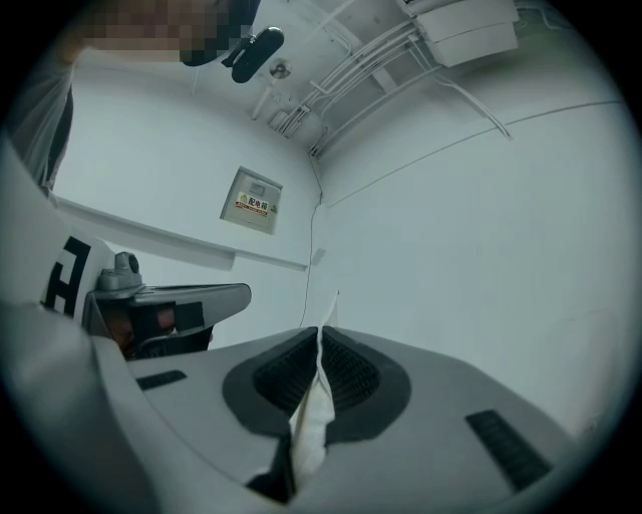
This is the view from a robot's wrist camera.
Q: Distance between the point at (249, 159) and the wall sign near (253, 203) please
Round it. Reply in plain English.
A: Estimated: 0.4 metres.
Q: Report the depth value at the wall sign near (253, 203). Round it. Reply in plain English.
A: Looks like 1.2 metres.
Q: Depth reading at the point at (294, 216)? Round it. Reply in plain English.
A: Approximately 1.4 metres.
Q: Which is the more faraway one, the point at (368, 321) or the point at (237, 156)? Reply in plain English.
A: Looks like the point at (237, 156).
